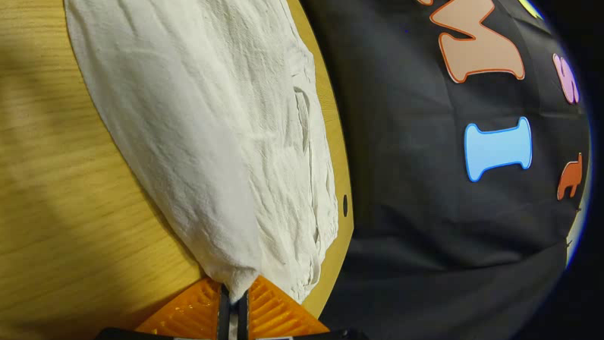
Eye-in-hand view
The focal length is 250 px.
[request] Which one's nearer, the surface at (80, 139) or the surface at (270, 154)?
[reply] the surface at (80, 139)
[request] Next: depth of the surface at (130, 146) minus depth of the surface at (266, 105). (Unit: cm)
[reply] -9.0 centimeters
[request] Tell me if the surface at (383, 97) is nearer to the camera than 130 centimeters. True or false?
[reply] true
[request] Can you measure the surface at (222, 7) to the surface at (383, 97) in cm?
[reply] 56.3 centimeters
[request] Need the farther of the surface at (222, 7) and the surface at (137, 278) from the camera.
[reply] the surface at (222, 7)
